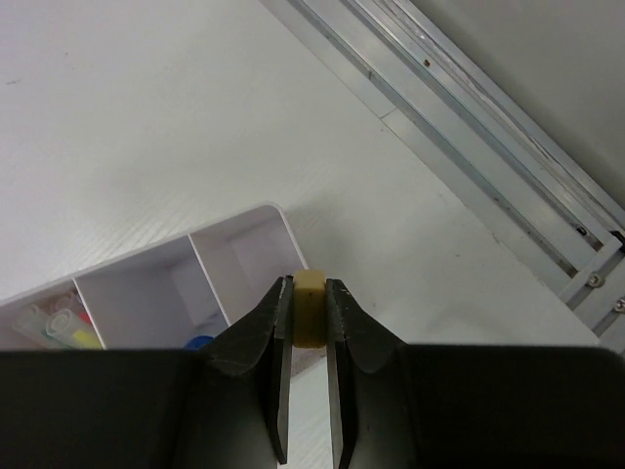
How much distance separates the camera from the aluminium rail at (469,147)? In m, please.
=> 0.310 m
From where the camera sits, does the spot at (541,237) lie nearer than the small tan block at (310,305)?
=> nope
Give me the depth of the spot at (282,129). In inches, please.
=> 11.4 in
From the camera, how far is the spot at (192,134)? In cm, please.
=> 28.8 cm
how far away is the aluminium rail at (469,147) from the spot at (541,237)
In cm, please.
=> 9.4 cm
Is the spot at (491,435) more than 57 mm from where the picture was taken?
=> nope
